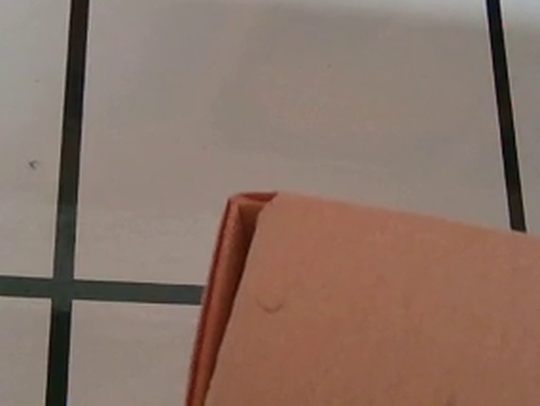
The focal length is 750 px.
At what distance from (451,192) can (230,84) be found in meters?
0.055

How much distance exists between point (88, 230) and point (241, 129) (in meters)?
0.040

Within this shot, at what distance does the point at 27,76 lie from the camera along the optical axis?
0.498 ft

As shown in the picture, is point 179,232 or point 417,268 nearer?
point 417,268

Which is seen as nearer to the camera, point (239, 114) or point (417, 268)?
point (417, 268)

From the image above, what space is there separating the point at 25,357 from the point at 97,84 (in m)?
0.058

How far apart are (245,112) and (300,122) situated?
0.012 m

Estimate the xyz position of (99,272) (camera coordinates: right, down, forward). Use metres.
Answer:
(-0.033, 0.013, 0.143)

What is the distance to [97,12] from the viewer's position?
0.527ft

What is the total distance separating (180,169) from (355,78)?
0.047 meters

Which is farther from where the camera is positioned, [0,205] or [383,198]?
[383,198]

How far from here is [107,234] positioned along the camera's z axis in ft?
0.479

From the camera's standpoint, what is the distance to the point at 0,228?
14.1cm

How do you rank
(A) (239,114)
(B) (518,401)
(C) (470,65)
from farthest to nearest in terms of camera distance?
(C) (470,65)
(A) (239,114)
(B) (518,401)

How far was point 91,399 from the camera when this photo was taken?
135mm

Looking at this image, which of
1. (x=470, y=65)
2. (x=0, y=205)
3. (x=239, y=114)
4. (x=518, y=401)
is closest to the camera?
(x=518, y=401)

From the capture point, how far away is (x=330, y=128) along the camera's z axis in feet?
0.550

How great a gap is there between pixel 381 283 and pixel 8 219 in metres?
0.107

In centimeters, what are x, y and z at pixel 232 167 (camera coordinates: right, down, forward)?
(-0.8, -0.7, 15.8)

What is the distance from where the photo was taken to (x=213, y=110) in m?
0.161

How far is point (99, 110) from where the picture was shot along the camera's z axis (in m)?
0.154

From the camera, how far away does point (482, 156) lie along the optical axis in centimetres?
17.6

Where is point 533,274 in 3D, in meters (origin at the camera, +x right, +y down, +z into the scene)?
(0.018, 0.005, 0.052)
